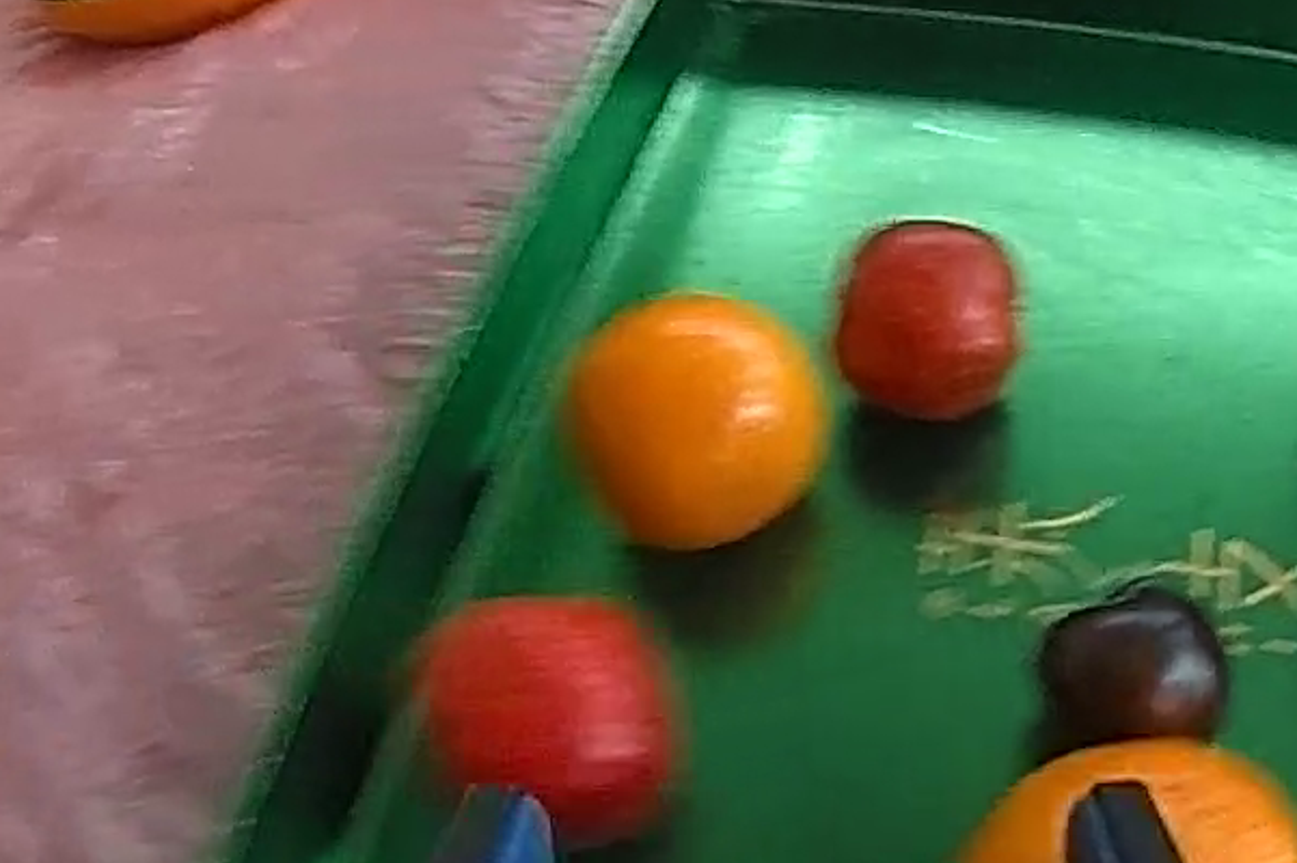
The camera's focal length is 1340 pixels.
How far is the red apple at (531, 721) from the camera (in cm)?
17.9
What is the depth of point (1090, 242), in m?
0.247
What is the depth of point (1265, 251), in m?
0.243
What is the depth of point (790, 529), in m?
0.211
